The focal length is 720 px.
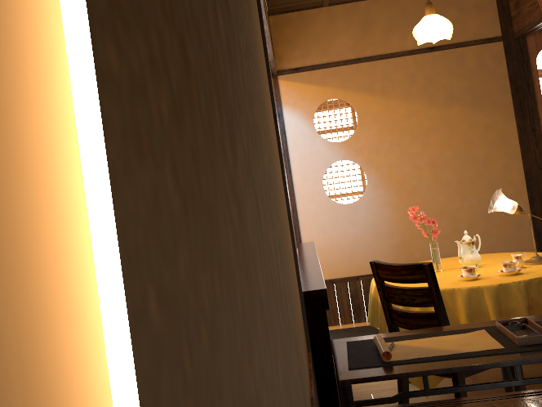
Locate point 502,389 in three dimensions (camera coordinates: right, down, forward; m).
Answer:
(1.41, 1.13, 4.64)

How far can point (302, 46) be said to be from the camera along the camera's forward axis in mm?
6942

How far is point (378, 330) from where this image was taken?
6.61m

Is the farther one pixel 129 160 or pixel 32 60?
pixel 32 60

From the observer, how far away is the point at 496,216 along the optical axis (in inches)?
274

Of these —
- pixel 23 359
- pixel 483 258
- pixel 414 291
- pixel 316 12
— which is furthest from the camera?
pixel 316 12

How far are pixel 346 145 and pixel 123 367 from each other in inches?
164

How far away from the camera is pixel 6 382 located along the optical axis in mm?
285

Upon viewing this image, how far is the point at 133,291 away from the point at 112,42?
3.6 inches

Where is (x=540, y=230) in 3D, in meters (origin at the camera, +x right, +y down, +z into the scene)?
(2.50, 0.24, 6.93)

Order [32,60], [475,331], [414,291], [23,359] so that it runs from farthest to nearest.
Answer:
1. [414,291]
2. [475,331]
3. [32,60]
4. [23,359]

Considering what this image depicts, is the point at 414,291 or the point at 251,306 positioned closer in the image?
the point at 251,306

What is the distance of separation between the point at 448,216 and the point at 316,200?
1244 mm

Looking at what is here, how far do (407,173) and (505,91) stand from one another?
46.9 inches

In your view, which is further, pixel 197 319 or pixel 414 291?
pixel 414 291

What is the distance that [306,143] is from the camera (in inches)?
275

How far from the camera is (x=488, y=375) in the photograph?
16.2ft

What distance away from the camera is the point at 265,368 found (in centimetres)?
77

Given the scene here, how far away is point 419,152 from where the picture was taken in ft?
22.8

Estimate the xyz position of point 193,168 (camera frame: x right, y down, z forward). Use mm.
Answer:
(-46, -21, 429)

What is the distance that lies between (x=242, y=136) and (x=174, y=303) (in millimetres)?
601

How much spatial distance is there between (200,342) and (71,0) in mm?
3105

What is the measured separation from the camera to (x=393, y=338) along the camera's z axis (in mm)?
2989
